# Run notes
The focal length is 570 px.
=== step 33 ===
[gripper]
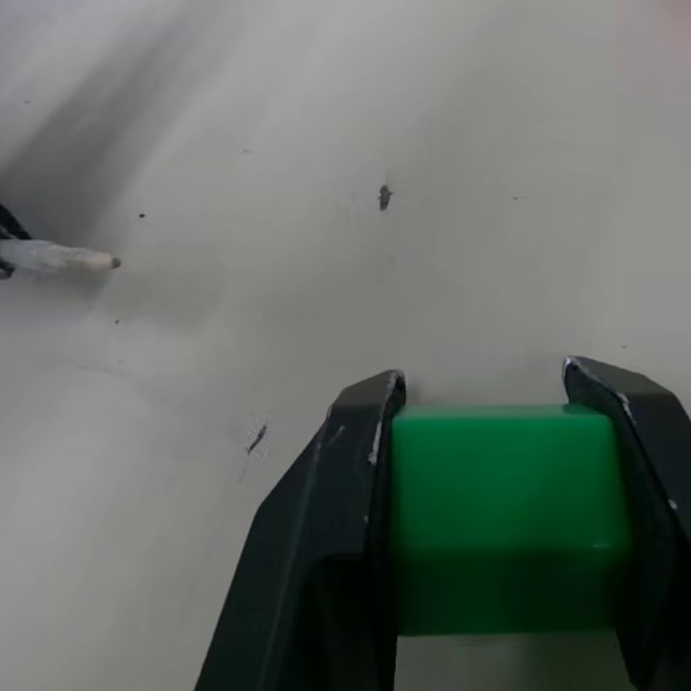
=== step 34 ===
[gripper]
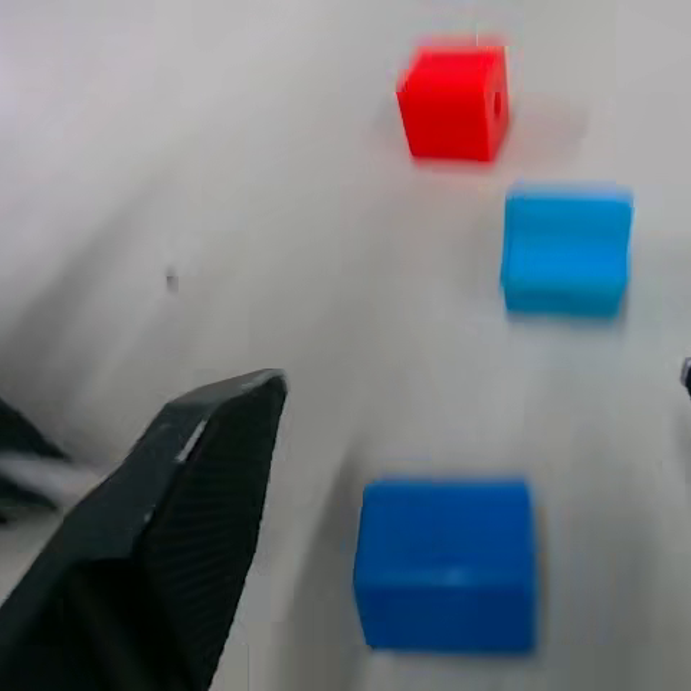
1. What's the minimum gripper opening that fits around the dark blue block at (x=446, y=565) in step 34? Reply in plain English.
Around 31 mm across.
